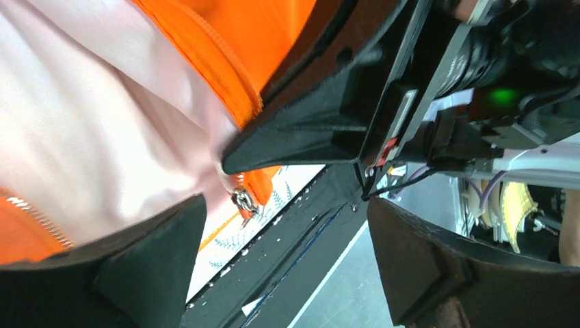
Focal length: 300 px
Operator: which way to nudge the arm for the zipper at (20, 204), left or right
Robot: left
